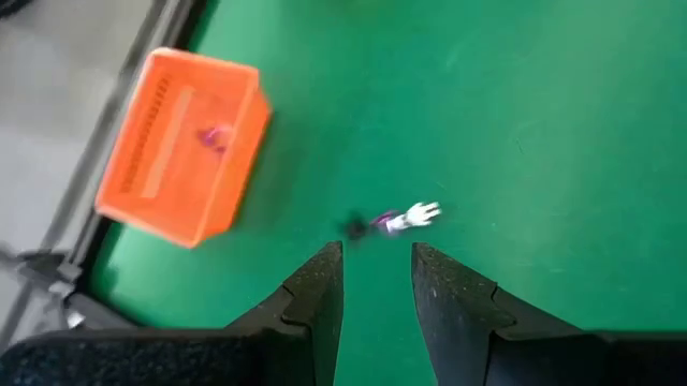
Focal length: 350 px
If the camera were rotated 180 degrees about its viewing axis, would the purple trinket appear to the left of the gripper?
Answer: No
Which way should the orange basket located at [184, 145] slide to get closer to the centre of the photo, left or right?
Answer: Right
